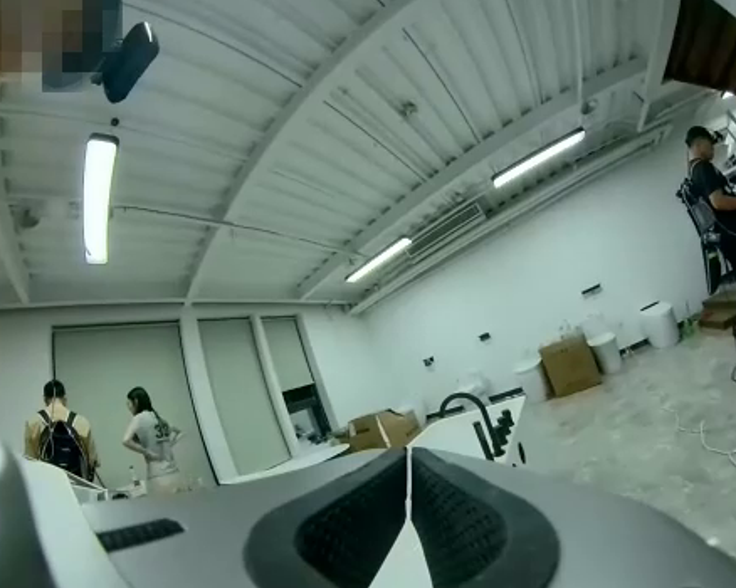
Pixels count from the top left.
How far from the camera would you say the spot at pixel <291, 331> is in centimetres? No need to be exact. Tell me briefly.

That's 423 cm.

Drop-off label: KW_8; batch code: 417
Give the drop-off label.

KW_8

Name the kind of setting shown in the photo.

A large indoor room, like a workshop

Which is farther away in this picture, the spot near <479, 405> or the spot at pixel <320, 215>? Tell me briefly.

The spot at pixel <320, 215>.

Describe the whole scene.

A tilted wide-angle view shows a white-walled room with a ribbed, curved ceiling and long bright lights. Two people stand near tall window-like panels on the left, and another person in a dark cap is at the right edge. Brown boxes and white containers or fixtures sit along the wall, and a grey and black gripper fills the bottom of the view.

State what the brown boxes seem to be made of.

Cardboard

